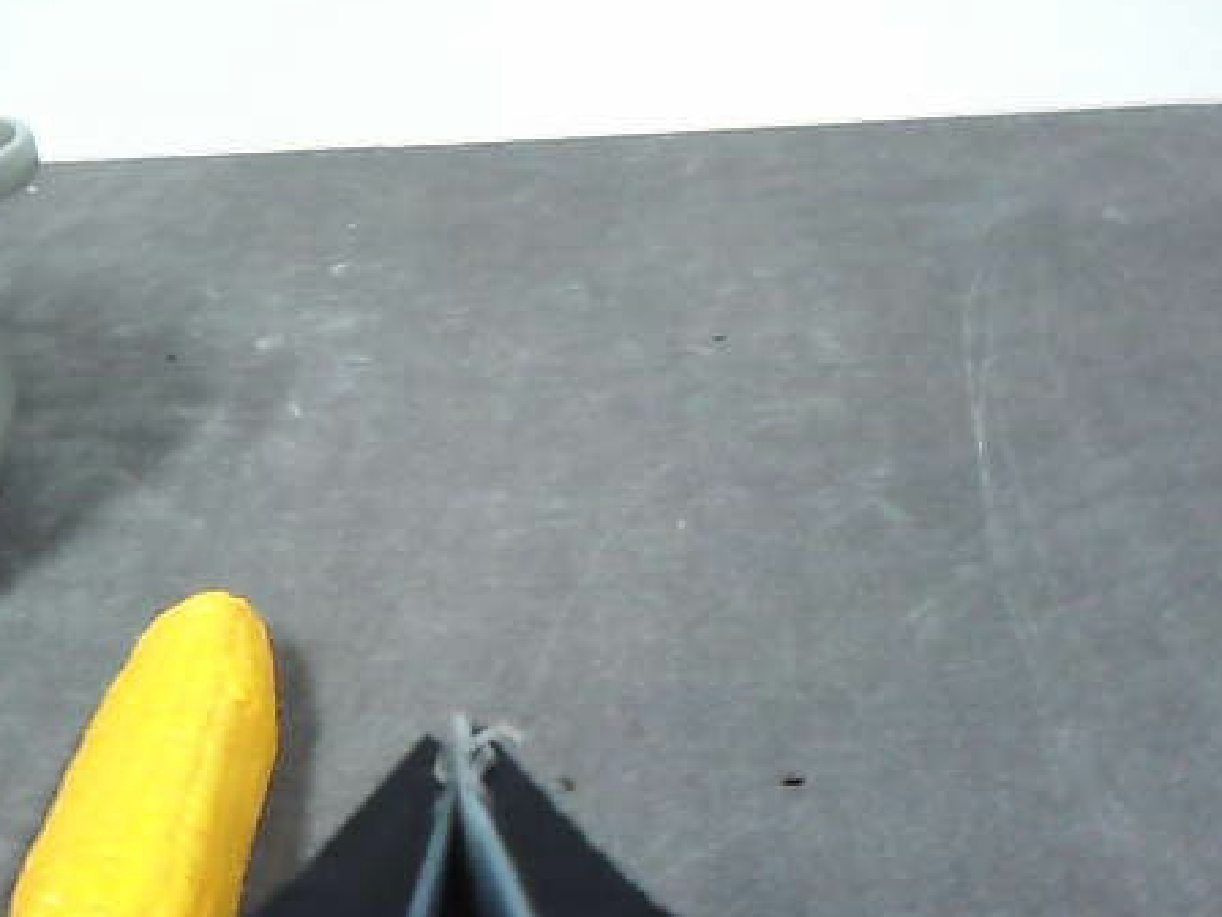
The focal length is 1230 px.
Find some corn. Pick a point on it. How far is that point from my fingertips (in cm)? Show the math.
Where the fingertips would meet: pixel (467, 763), depth ≈ 13.4 cm
Corn: pixel (135, 863), depth ≈ 23.5 cm
Ahead = object depth - fingertip depth = 23.5 - 13.4 = 10.1 cm
Right of the fingertips ≈ -6.4 cm
Down from the fingertips ≈ 3.9 cm
Straight-line distance = √(ahead² + right² + down²) = √(10.1² + (-6.4)² + 3.9²) = 12.6 cm
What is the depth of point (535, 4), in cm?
68.4
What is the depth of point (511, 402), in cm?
45.5
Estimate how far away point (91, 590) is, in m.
0.373
